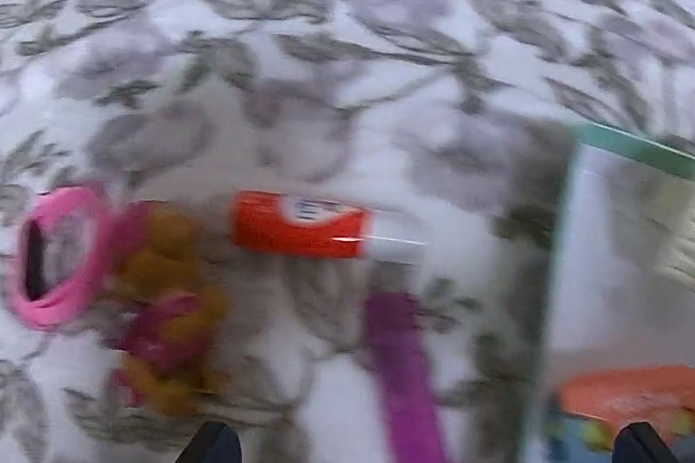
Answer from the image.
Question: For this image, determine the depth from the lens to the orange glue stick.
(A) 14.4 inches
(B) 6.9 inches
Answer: B

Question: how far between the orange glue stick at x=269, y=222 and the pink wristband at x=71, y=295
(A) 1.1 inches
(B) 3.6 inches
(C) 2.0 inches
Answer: B

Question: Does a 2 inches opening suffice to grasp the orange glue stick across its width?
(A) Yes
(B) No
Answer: A

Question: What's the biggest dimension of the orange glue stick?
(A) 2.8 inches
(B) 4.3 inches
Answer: A

